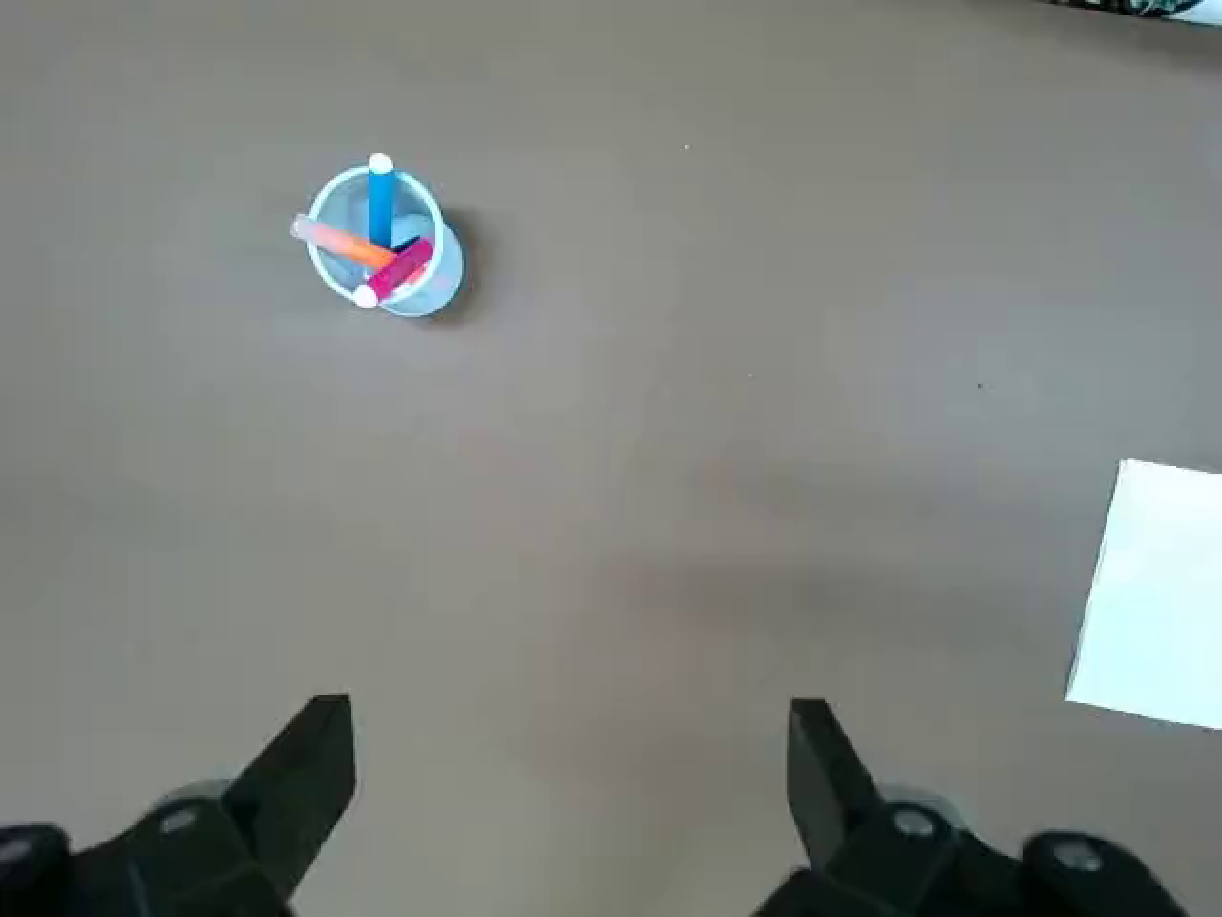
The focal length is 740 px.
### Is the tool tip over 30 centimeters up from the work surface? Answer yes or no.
Yes.

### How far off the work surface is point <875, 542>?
0.0 centimeters.

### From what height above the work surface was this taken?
60.2 centimeters.

